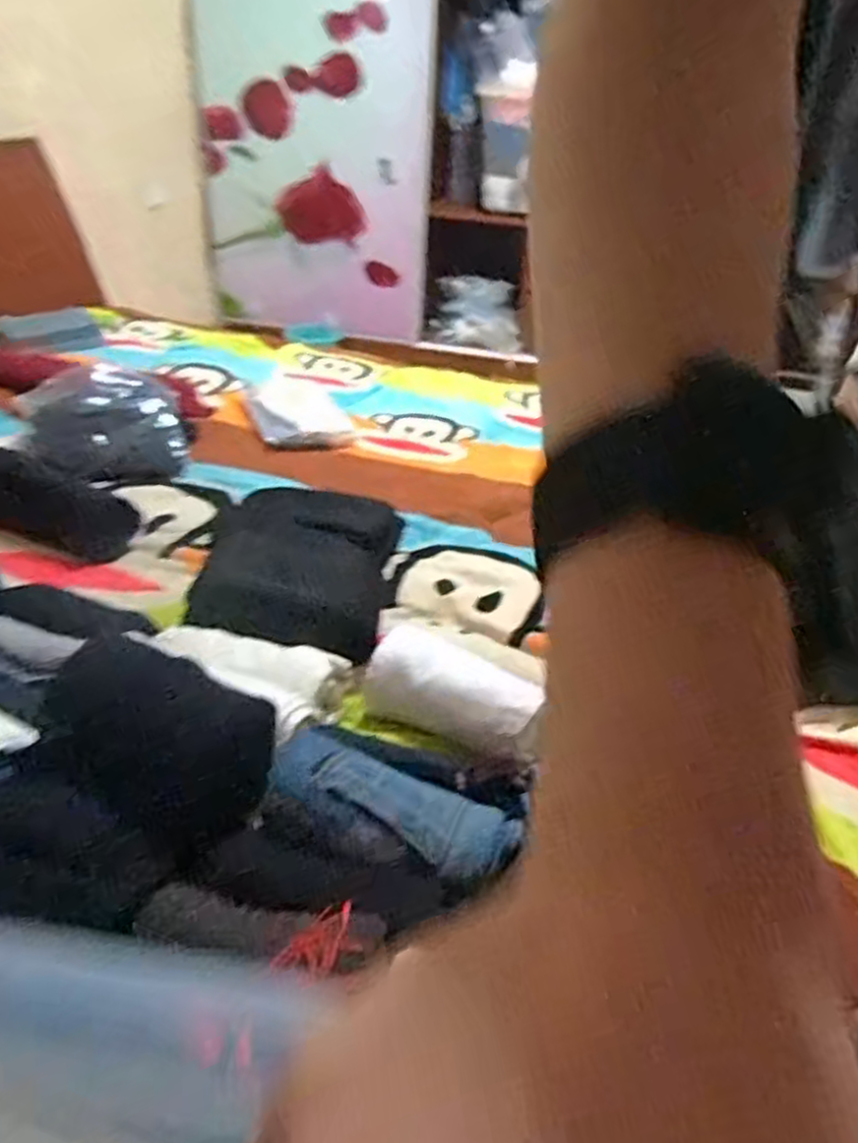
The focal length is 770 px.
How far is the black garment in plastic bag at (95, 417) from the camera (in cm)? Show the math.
Edge pixels: (22, 437), (190, 436)
Physical size ≈ 31.0 cm
Apparent size = √((190 − 22)² + (437 − 436)²) = 168 px
Depth = focal length × physical size / apparent size = 770 × 31.0 / 168 = 142.1 cm
